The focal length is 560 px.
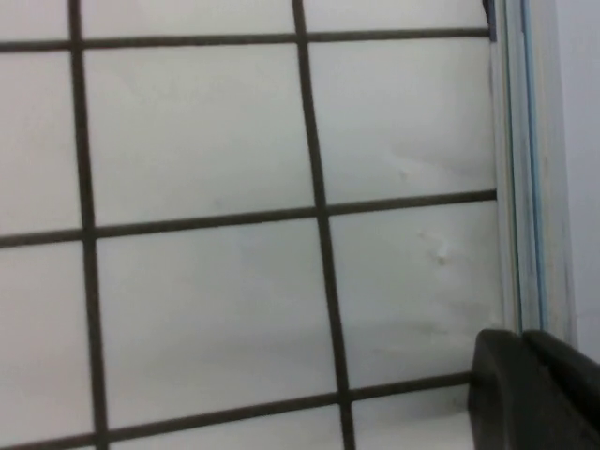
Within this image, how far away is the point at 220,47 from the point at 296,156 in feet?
0.122

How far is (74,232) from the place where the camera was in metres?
0.145

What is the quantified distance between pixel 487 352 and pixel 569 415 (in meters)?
0.023

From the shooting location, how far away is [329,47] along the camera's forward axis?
0.167m

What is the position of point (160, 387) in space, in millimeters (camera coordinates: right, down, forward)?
(-34, 39, 143)

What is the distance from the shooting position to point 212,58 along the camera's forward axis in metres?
0.159

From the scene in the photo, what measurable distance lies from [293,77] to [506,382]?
0.105m

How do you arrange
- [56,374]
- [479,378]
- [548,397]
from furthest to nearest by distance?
[56,374], [479,378], [548,397]

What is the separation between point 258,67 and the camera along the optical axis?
16.1 centimetres

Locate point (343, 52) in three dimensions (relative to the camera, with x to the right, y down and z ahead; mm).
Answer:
(14, -53, 167)

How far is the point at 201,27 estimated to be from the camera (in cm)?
16.0

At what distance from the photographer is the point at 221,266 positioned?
0.151m

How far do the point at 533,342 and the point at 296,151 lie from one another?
82 millimetres

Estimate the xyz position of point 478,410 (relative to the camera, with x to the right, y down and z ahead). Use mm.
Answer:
(35, 34, 109)

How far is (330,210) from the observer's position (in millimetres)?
159

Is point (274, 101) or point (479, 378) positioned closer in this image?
point (479, 378)

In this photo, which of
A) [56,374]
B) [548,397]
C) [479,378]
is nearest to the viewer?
[548,397]

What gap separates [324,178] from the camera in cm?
16.0

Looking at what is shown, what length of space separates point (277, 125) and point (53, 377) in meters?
0.087

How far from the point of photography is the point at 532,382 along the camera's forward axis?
0.293 ft

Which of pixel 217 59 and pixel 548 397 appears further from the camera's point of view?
pixel 217 59

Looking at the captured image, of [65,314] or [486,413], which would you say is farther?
[65,314]
